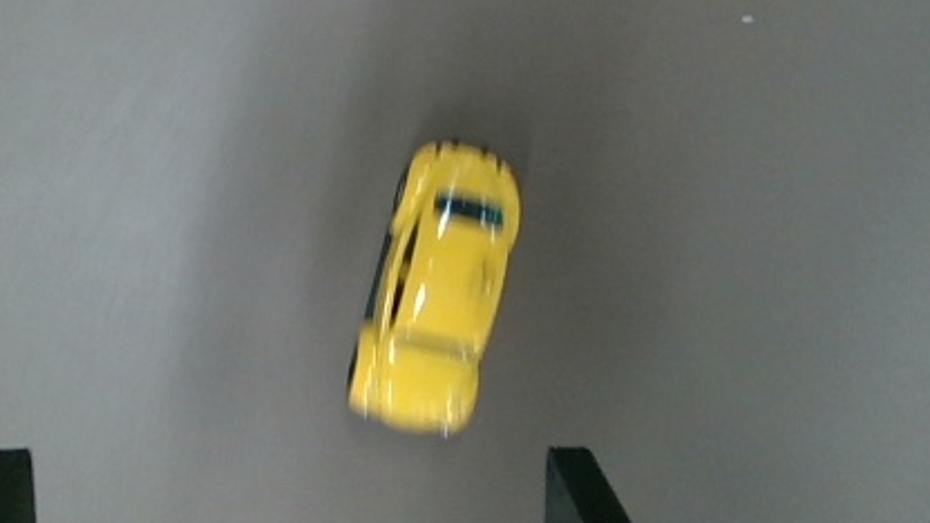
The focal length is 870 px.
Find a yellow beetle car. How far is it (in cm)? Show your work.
Pixel: (452, 238)
Edge pixels: (401, 430), (472, 146)
Size in pixels = sqrt((472 - 401)**2 + (430 - 146)**2) = 293 px
True size ~ 10.0 cm
Depth = focal length * true size / size in pixels = 870 * 10.0 / 293 = 29.7 cm
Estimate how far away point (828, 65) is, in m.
0.330
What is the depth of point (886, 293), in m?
0.336
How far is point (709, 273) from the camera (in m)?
0.330
